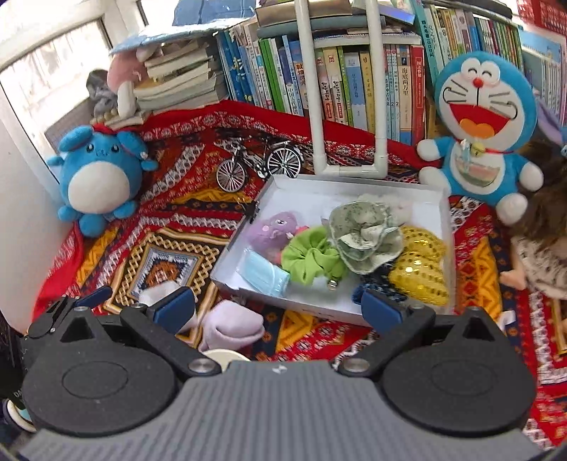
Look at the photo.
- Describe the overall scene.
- A shallow white tray holding several colourful bundled items sits on a red patterned cloth, with a dark two-fingered gripper in the foreground. Rows of books line the back, and plush toys sit on either side. A small model bicycle stands behind the tray.
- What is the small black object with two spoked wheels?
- It is a miniature model bicycle.
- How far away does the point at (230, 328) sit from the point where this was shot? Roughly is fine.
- 27 centimeters
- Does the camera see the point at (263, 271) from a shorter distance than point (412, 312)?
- no
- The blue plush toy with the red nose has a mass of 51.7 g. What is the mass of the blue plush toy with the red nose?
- 51.7 g
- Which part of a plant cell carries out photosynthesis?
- The chloroplast
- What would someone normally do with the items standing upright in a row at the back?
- Read them
